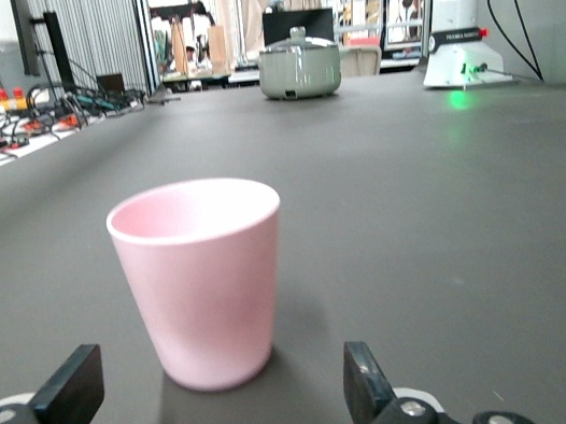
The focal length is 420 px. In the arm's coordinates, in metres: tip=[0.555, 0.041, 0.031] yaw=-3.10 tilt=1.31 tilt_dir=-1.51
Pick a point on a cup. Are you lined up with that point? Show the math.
Cup: pixel (197, 276)
Going straight down, the gripper lands at: (234, 420)
Gap right in the image ~ -0.007 m
Gap up in the image ~ 0.009 m
Image right, in the arm's axes = (cos(yaw), sin(yaw)) = (cos(-3.10), sin(-3.10)) = (-0.999, -0.042)
Image up, in the arm's axes = (-sin(yaw), cos(yaw)) = (0.042, -0.999)
Move = gap right * image right + gap up * image up = -0.007 * (-0.999, -0.042) + 0.009 * (0.042, -0.999) = (0.007, -0.009) m
New position = tip + move = (0.555, 0.041) + (0.007, -0.009) = (0.562, 0.032) m
Length of the move = sqrt(0.007**2 + (-0.009)**2) = 0.011 m
Lined up (within 0.02 m)? 0.011 < 0.02, so yes
